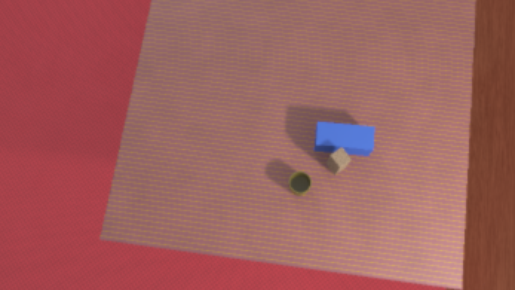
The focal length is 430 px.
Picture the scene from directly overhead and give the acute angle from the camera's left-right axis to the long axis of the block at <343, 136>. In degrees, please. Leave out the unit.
6
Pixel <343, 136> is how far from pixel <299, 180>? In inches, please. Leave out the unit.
4.1
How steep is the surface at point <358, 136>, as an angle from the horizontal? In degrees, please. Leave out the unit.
0
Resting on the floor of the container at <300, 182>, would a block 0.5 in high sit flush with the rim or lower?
yes
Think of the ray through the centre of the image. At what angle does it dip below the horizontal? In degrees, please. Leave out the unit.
74
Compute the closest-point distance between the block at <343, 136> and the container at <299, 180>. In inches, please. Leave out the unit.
1.9
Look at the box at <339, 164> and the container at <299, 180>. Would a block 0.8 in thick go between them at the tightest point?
yes
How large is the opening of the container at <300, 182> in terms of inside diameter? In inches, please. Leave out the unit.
1.3
